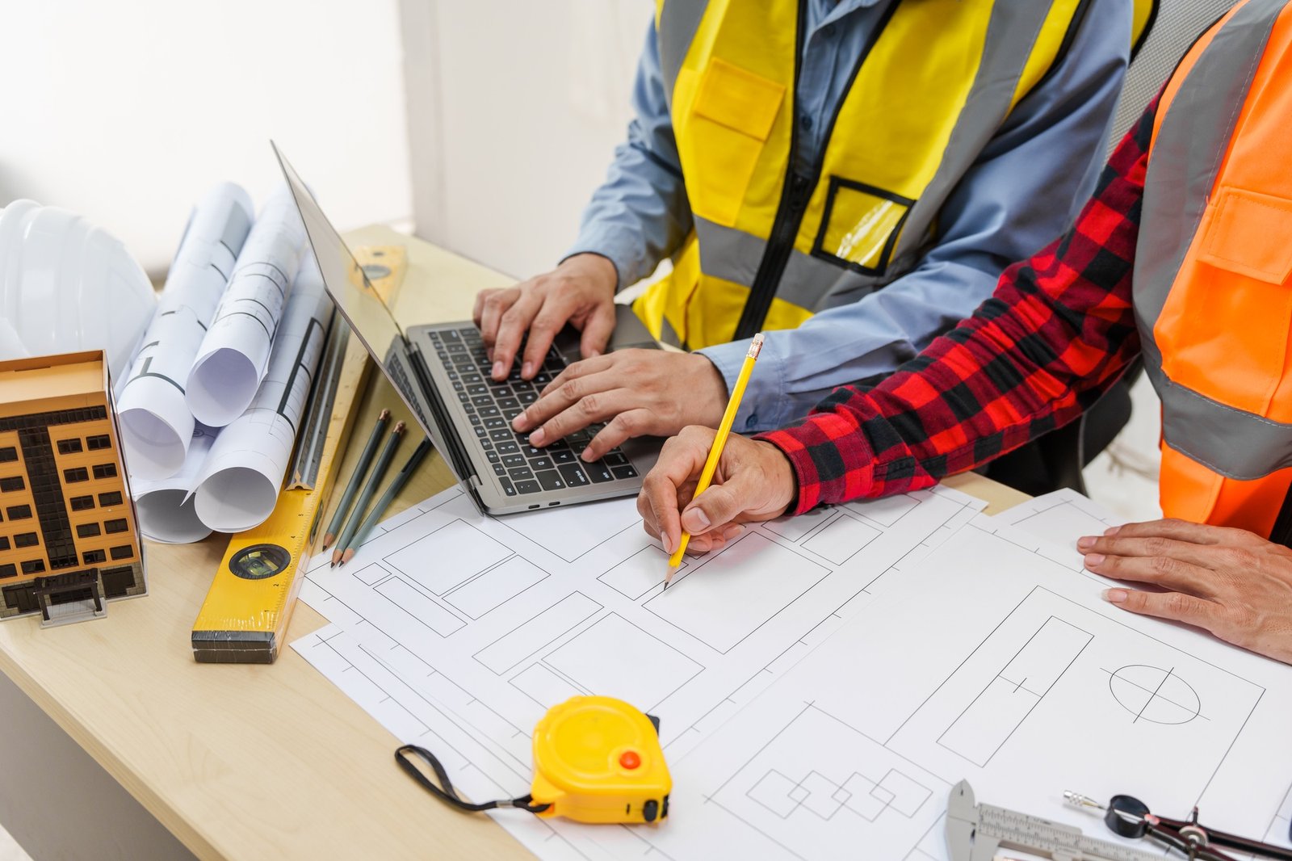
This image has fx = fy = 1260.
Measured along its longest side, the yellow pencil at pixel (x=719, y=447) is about 18.8cm.
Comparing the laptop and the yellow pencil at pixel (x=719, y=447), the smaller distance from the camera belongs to the yellow pencil.
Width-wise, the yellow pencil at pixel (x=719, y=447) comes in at 0.6cm.
